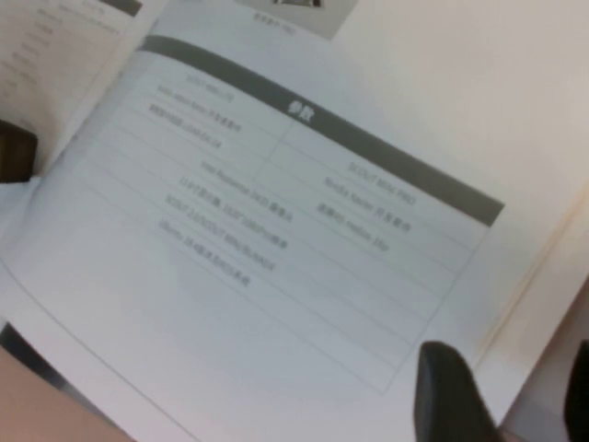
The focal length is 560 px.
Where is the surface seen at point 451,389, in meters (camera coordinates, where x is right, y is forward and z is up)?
(0.027, 0.094, -0.026)

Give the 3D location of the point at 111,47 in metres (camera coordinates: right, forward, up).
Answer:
(-0.094, 0.294, 0.097)

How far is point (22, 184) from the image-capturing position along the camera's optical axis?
0.920ft

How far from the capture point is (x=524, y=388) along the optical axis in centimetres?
16.7

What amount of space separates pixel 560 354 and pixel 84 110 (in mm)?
239

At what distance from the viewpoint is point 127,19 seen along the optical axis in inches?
11.79

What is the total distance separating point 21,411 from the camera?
0.231 metres

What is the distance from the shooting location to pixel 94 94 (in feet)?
0.937

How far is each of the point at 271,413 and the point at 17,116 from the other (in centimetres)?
22.8

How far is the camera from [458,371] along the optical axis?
0.102 metres

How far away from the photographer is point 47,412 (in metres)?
0.226

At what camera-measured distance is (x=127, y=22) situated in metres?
0.298

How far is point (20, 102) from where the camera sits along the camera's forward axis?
0.307 metres

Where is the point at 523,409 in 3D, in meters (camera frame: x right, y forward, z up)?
(0.068, 0.165, -0.052)
